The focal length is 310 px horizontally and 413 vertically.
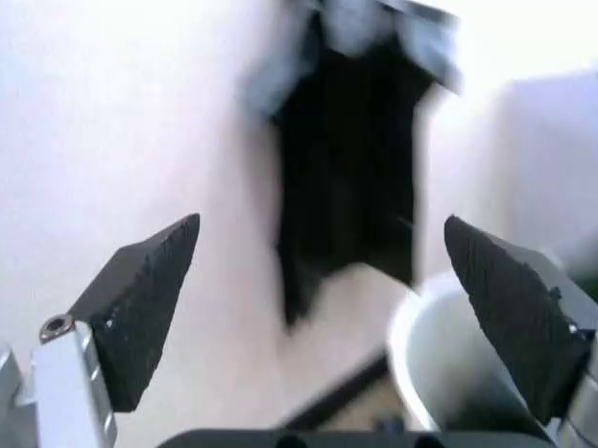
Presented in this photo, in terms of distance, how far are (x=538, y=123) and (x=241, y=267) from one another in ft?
2.31

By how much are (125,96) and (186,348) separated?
256 millimetres

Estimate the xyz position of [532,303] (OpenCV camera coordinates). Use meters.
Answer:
(0.063, 0.016, 0.082)

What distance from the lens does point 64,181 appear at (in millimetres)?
324

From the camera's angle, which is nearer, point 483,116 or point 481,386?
point 481,386

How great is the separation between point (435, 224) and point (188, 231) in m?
0.57

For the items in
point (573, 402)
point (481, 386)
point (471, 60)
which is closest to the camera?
point (573, 402)

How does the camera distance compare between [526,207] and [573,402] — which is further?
[526,207]

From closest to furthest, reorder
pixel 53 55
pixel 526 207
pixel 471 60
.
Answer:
pixel 53 55 → pixel 471 60 → pixel 526 207

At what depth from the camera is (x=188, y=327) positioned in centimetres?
42.4

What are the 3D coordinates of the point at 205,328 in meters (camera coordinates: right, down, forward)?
(-0.132, 0.112, 0.436)

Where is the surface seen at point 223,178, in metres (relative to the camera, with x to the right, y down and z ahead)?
(-0.101, -0.045, 0.415)

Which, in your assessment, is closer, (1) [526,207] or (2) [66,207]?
(2) [66,207]

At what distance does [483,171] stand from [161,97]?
1.998ft

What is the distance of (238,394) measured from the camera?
0.47 metres

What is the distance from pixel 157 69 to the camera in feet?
1.15

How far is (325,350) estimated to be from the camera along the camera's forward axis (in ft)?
1.78

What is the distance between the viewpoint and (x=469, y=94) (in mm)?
586

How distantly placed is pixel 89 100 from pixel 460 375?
1.587 ft

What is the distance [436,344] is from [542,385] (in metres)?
0.31

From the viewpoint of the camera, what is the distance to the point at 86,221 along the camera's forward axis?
1.126 ft

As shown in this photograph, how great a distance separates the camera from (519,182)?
2.297 ft

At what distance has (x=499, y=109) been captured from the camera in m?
0.63
